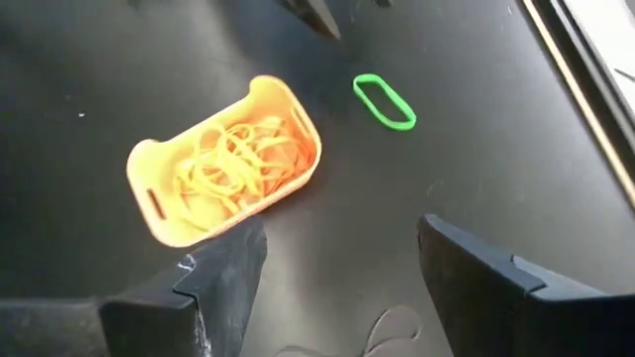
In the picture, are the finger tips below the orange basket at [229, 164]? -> yes
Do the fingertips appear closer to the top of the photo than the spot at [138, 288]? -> yes
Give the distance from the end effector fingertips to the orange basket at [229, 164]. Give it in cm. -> 22.7 cm
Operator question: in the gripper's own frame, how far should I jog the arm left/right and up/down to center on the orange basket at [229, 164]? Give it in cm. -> left by 9.4 cm, down by 4.2 cm
